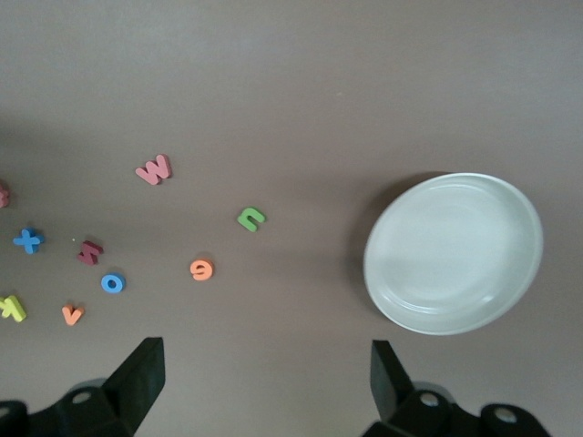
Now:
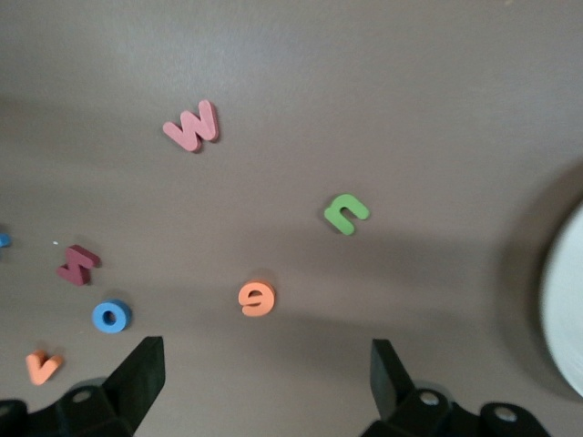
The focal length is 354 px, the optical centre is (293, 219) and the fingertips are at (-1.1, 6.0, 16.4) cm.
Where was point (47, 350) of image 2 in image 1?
[74, 304]
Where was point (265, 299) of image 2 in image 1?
[207, 270]
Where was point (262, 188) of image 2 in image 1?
[199, 204]
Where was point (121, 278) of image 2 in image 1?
[117, 259]
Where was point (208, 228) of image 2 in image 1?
[168, 228]
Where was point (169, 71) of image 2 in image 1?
[136, 135]
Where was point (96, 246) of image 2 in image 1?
[99, 241]
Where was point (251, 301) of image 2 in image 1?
[198, 271]
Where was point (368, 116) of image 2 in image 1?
[260, 160]
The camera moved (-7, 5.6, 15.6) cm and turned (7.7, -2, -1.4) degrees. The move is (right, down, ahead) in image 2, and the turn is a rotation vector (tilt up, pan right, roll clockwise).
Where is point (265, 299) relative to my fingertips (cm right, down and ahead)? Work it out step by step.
In image 1: (207, 270)
Lens distortion: small
Without the rotation = (207, 270) rotated by (-7.7, 2, 1.4) degrees = (216, 317)
Shift in x = 216 − 265 = -49 px
Pixels from centre = 216 − 293 = -77 px
Depth = (focal length × move right − pixels from centre × move ahead) / shift = (354 × (-7) − (-77) × 15.6) / (-49) = (-2478 − (-1201.2)) / (-49) = -1276.8 / (-49) = 26.1 cm
Right of the camera = (x − centre x) × depth / focal length = (265 − 293) × 26.1 / 354 = -2.1 cm
Down from the camera = (y − centre y) × depth / focal length = (299 − 219) × 26.1 / 354 = 5.9 cm
Offset = (right, down, depth) − fingertips = (-2.1, 5.9, 26.1) − (-1.1, 6.0, 16.4) = (-1.0, -0.1, 9.7) cm
Would the fingertips close on that exact spot? no
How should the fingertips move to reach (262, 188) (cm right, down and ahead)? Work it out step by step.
In image 1: (199, 204)
Lens distortion: small
Without the rotation = (199, 204) rotated by (-7.7, 2, 1.4) degrees = (212, 249)
Shift in y = 249 − 188 = 61 px
Pixels from centre = 249 − 219 = 30 px
Depth = (focal length × move down − pixels from centre × move ahead) / shift = (354 × 5.6 − 30 × 15.6) / 61 = (1982.4 − 468) / 61 = 1514.4 / 61 = 24.8 cm
Right of the camera = (x − centre x) × depth / focal length = (262 − 293) × 24.8 / 354 = -2.2 cm
Down from the camera = (y − centre y) × depth / focal length = (188 − 219) × 24.8 / 354 = -2.2 cm
Offset = (right, down, depth) − fingertips = (-2.2, -2.2, 24.8) − (-1.1, 6.0, 16.4) = (-1.1, -8.2, 8.4) cm
Would the fingertips close on that exact spot? no
